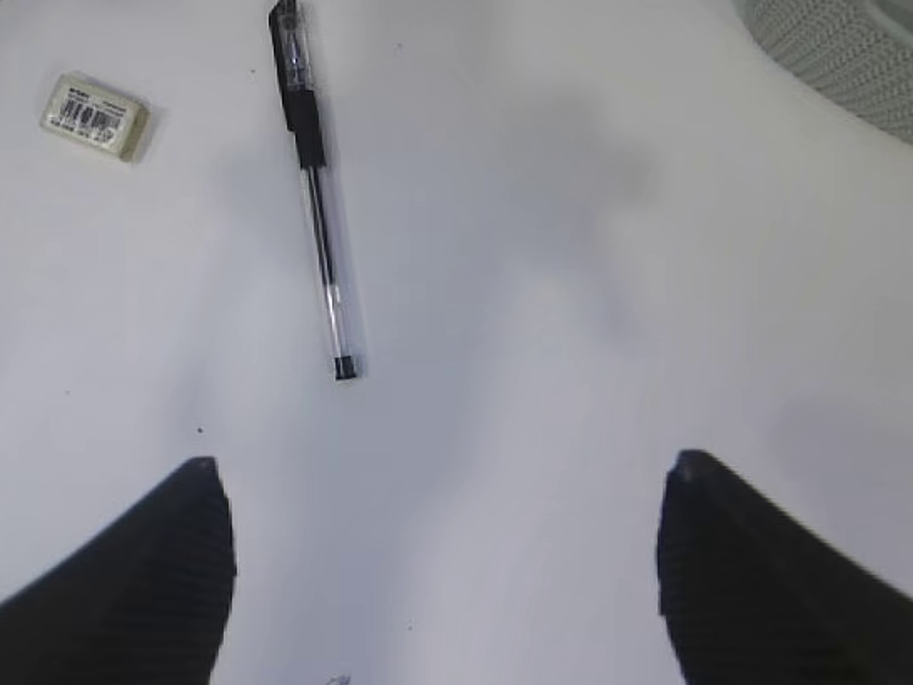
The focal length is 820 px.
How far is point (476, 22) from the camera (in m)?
0.330
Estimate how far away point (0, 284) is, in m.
0.319
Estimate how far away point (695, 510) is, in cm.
10.4
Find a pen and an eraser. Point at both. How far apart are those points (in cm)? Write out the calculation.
Pen: pixel (314, 187), depth ≈ 31.9 cm
Eraser: pixel (94, 116), depth ≈ 31.3 cm
Difference in the image plane ≈ 8.6 cm
Depth difference = 31.9 − 31.3 = 0.6 cm
Total distance = √(difference in the image plane² + depth difference²) = √(8.6² + 0.6²) = 8.6 cm
